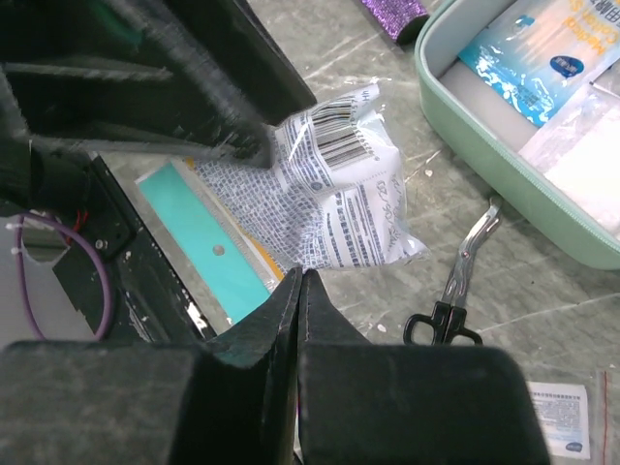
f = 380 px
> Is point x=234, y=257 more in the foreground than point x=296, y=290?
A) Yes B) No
B) No
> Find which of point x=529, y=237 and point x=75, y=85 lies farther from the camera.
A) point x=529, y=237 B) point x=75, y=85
A) point x=529, y=237
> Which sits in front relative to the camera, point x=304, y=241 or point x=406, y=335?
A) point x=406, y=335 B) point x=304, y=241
B) point x=304, y=241
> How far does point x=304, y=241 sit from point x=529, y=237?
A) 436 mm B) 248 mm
B) 248 mm
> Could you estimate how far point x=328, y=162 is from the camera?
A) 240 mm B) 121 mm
B) 121 mm
